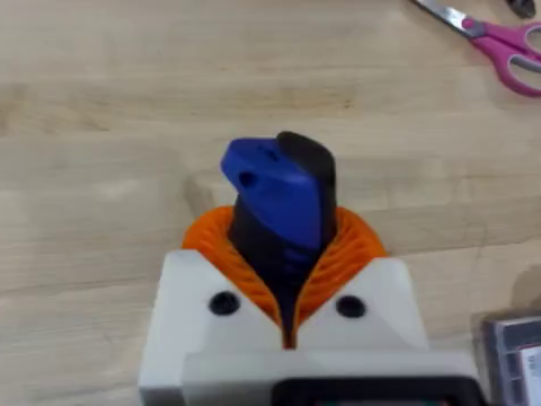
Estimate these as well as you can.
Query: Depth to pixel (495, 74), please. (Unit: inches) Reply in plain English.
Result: The distance from the camera to pixel (495, 74) is 17.4 inches.
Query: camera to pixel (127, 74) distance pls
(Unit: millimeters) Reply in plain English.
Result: Pixel (127, 74) sits 390 millimeters from the camera.
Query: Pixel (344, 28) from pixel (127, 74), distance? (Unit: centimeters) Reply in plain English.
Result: A straight line from pixel (344, 28) to pixel (127, 74) would be 22.1 centimeters long.
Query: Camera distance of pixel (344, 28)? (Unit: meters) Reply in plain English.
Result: The z-distance from the camera to pixel (344, 28) is 0.422 meters.
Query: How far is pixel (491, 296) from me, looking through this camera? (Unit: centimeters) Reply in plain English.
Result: The range from the camera to pixel (491, 296) is 42.0 centimeters.
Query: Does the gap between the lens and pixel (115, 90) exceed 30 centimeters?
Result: yep
